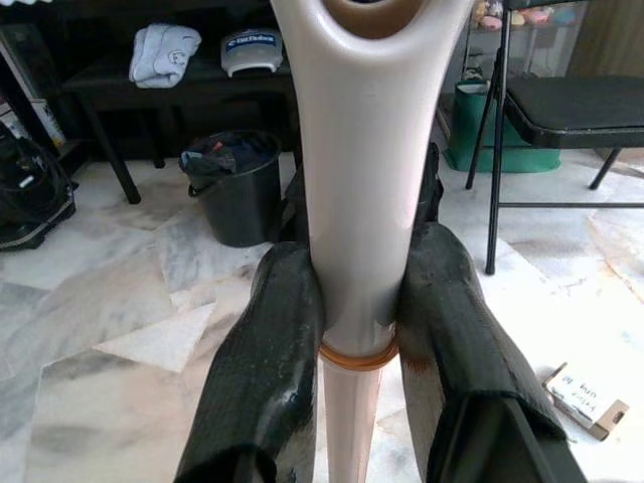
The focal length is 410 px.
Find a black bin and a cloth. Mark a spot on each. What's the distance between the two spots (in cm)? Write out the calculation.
Black bin: pixel (239, 201), depth: about 106.5 cm
Cloth: pixel (164, 47), depth: about 107.7 cm
Offset across the image: about 46.4 cm
Depth offset = 107.7 - 106.5 = 1.2 cm
Distance = sqrt(offset across the image^2 + depth offset^2) = sqrt(46.4^2 + 1.2^2) = 46.4 cm
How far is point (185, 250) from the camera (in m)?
1.183
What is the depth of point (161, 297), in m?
1.049
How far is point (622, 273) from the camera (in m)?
0.989
